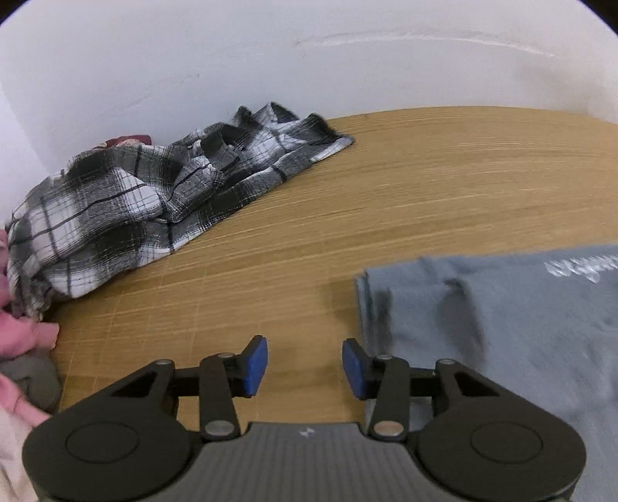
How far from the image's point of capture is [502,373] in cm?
15.9

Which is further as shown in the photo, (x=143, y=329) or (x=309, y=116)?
(x=309, y=116)

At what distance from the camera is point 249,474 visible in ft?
0.146

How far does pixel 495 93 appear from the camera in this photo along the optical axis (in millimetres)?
427

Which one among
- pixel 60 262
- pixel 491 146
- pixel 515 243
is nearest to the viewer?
pixel 515 243

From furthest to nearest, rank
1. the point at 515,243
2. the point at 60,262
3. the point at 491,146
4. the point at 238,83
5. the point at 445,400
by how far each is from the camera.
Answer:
1. the point at 238,83
2. the point at 491,146
3. the point at 60,262
4. the point at 515,243
5. the point at 445,400

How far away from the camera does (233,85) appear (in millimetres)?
439

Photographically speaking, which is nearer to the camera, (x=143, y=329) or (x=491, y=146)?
(x=143, y=329)

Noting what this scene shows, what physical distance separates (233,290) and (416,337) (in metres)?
0.173

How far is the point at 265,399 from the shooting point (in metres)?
0.202

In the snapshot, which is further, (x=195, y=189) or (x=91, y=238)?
(x=195, y=189)

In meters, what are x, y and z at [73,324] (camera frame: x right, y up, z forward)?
(-0.310, -0.078, 0.299)

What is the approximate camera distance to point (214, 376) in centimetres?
8.5

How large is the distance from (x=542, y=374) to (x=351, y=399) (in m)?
0.149

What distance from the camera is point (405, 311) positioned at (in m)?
0.201

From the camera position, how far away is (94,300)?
318 mm

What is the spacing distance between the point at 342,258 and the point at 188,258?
0.178 m

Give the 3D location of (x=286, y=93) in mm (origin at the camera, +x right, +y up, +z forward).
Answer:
(-29, 314, 459)

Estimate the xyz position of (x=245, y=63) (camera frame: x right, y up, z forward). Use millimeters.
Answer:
(-99, 354, 410)

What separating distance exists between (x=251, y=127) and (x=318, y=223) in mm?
259

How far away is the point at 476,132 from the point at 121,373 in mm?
592

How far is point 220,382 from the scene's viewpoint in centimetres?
8.2

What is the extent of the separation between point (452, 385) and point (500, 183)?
333 millimetres
